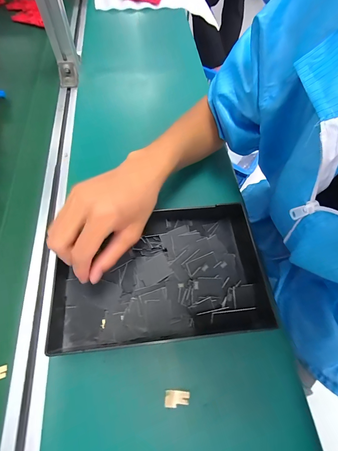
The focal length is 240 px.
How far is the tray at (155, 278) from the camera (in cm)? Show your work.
Edge pixels: (52, 292), (260, 267)
Actual size ≈ 28.7 cm
Size in the image = √((260 − 52)² + (292 − 267)²) = 209 px
Depth = focal length × actual size ÷ size in the image = 240 × 28.7 ÷ 209 = 33.0 cm
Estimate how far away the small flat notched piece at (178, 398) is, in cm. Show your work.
Edge pixels: (164, 399), (189, 399)
Actual size ≈ 2.9 cm
Size in the image = 189 − 164 = 25 px
Depth = focal length × actual size ÷ size in the image = 240 × 2.9 ÷ 25 = 27.8 cm
